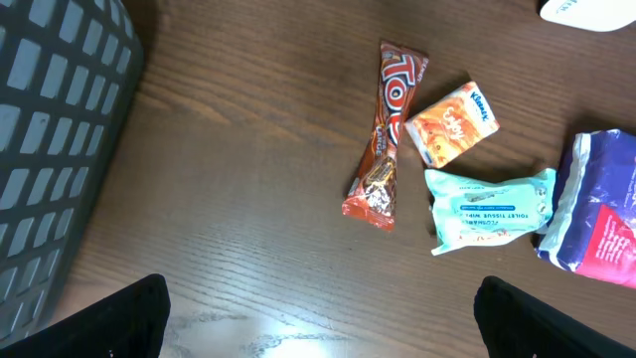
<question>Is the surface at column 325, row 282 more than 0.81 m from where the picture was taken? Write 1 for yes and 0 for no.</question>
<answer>0</answer>
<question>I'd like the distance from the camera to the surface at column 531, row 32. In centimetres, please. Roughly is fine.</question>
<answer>33 cm</answer>
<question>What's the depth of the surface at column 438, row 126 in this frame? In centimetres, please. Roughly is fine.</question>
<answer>30 cm</answer>
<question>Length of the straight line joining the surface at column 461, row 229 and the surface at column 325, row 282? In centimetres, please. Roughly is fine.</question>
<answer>14 cm</answer>
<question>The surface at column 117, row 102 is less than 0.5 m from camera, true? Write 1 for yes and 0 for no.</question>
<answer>1</answer>
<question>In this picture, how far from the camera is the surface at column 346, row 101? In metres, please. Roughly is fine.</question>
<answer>0.32 m</answer>
